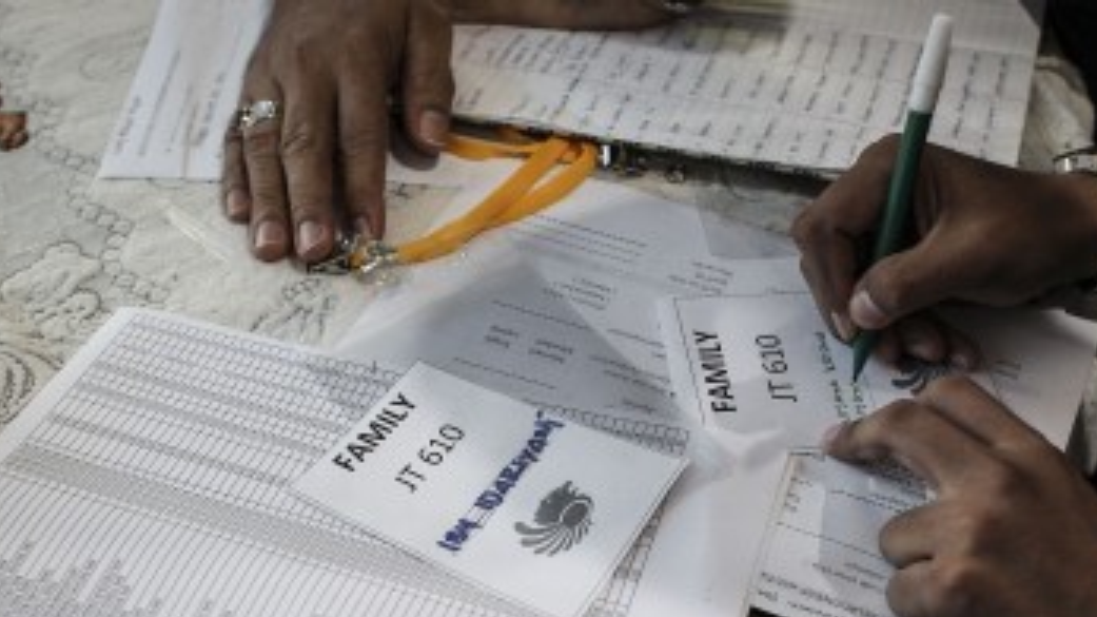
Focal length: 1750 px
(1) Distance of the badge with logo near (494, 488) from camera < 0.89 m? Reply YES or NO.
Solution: YES
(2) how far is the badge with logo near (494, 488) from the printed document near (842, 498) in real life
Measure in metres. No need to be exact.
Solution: Around 0.12 m
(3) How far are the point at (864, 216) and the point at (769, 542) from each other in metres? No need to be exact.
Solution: Around 0.15 m
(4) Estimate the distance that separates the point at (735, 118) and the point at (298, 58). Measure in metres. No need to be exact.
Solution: Around 0.19 m
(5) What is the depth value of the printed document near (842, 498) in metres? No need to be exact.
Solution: Around 0.61 m
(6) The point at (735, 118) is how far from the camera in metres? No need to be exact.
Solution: Around 0.75 m
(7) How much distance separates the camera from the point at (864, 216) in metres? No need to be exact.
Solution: Around 0.67 m
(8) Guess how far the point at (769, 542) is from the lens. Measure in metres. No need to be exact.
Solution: Around 0.60 m
